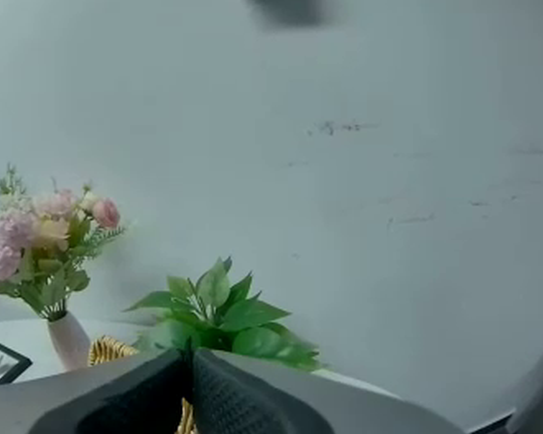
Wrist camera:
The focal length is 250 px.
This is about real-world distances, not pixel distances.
The distance separating point (27, 359) and point (61, 304) is roughly 22 centimetres.
Relative to the camera, point (41, 168) sits at a depth of 33 centimetres.
The camera sees point (61, 304) at a depth of 25 centimetres.
Measured from the camera, point (321, 227) is 41 centimetres away.
